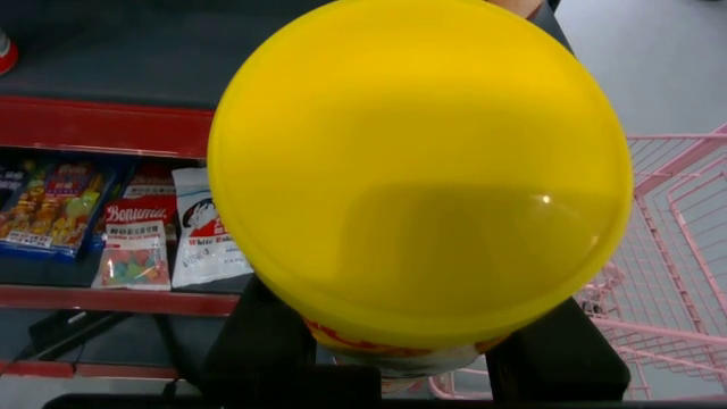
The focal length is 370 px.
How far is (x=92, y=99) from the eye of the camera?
29.1cm

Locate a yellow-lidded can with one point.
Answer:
(419, 169)

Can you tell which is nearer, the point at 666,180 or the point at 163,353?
the point at 666,180

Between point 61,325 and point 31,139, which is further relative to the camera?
point 61,325

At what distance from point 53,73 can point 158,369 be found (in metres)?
0.852

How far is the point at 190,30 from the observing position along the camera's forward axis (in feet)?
1.177

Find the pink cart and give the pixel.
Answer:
(682, 285)

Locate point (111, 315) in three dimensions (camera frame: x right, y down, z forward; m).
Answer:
(-0.647, 0.283, 0.966)

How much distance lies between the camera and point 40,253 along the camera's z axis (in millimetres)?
639

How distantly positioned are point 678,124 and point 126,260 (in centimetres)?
229.0

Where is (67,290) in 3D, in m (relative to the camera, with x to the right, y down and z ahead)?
(-0.497, 0.142, 0.630)

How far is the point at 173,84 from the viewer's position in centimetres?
30.7

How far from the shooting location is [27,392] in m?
0.924

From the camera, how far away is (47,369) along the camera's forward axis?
0.926 meters

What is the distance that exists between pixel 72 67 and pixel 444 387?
968mm

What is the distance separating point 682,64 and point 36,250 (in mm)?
2764

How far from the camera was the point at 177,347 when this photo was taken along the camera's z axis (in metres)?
0.957

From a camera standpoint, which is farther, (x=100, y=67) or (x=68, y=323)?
(x=68, y=323)

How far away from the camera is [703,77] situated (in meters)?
1.934
